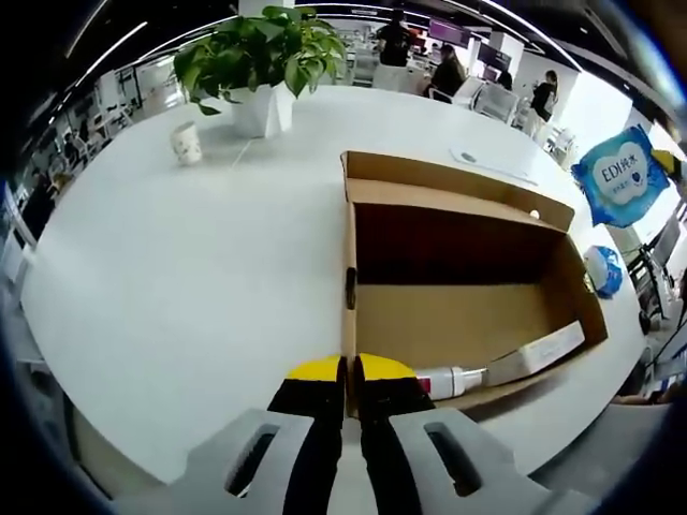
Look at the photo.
- What's the length of the vector from the spot at pixel (234, 322) to the spot at pixel (514, 229) in mm?
- 302 millimeters.
- What's the length of the vector from the spot at pixel (291, 265) to the spot at pixel (417, 67) in mm?
- 3291 millimeters.
- What's the length of the vector from the spot at pixel (273, 88) to the spot at pixel (472, 150) in mm?
- 490 millimeters.
- whats closer to the camera the spot at pixel (417, 67) or the spot at pixel (514, 229)
- The spot at pixel (514, 229).
- Distance of the spot at pixel (323, 195) from the lens in mm?
- 314 millimeters.
- Which is at less depth: the spot at pixel (234, 322) or the spot at pixel (291, 265)?
- The spot at pixel (234, 322).
- How much further from the lens than the spot at pixel (273, 88) is the spot at pixel (472, 150) in mm?
- 154 millimeters.
